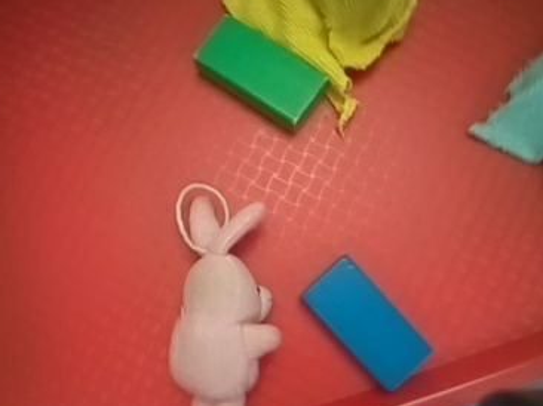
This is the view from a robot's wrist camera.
Query: Distance of the pink bunny from the lens? (Unit: centimeters)
Result: Approximately 20.7 centimetres.
Query: How wide does the blue block near (346, 301) measure? (Unit: centimeters)
Result: Something like 2.9 centimetres.
Query: open gripper how much for the green block near (267, 76)? (Unit: centimeters)
Result: About 2.9 centimetres across.
Query: I'm wondering how far the blue block near (346, 301) is from the pink bunny near (221, 338). (Unit: centimeters)
Result: It's about 5.9 centimetres.
Query: Looking at this picture, how long is the green block near (267, 76)? (Unit: centimeters)
Result: around 5.9 centimetres
Query: Check the length of the blue block near (346, 301). (Unit: centimeters)
Result: Somewhere around 5.9 centimetres.
